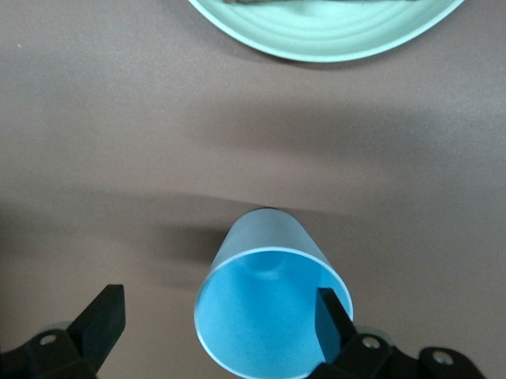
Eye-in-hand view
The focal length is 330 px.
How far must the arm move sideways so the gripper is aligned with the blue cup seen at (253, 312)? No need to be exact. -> 0.02 meters to the right.
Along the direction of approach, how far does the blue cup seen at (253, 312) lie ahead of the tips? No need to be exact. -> 0.04 meters.
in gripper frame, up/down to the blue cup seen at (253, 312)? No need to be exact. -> 0.03 meters down.
